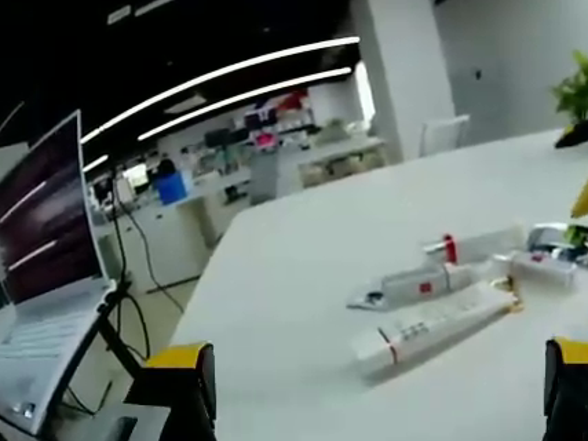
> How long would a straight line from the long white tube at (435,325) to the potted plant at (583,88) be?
I'd say 1013 mm.
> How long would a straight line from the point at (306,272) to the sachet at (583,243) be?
I'd say 449 mm.
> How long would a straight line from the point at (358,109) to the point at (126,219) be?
I'd say 3919 mm.
